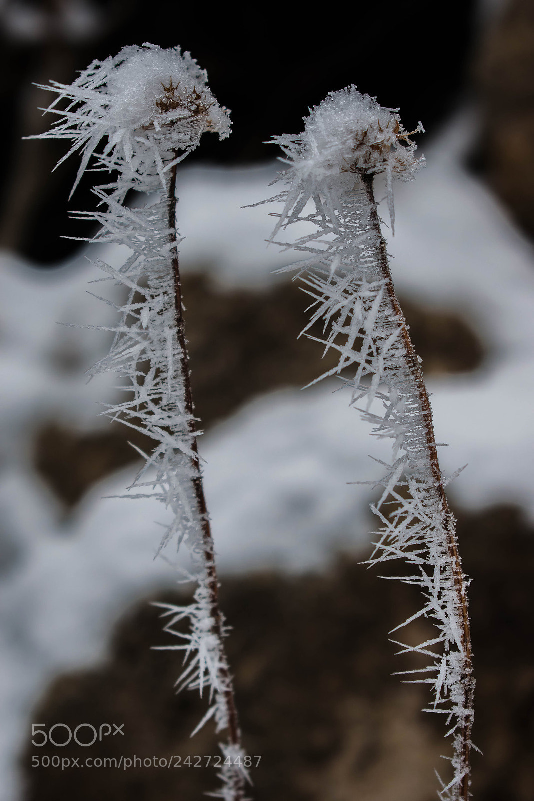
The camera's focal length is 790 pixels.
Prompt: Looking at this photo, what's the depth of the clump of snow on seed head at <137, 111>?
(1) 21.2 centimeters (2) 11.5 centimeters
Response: 2

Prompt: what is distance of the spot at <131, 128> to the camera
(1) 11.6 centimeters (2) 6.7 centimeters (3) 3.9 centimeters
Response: 1

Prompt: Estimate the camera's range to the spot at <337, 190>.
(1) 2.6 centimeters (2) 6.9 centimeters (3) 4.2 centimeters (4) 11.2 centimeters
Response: 4

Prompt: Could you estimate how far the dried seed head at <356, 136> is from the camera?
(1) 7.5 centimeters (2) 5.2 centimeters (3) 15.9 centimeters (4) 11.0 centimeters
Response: 4

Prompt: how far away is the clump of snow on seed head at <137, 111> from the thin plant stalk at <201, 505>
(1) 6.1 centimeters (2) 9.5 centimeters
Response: 1

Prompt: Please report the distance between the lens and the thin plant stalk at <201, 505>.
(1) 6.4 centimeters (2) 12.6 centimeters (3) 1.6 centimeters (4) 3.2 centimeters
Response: 2

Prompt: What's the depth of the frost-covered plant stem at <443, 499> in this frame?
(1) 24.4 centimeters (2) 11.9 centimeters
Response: 2

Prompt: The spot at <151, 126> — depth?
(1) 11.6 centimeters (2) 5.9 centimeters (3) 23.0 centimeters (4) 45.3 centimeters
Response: 1

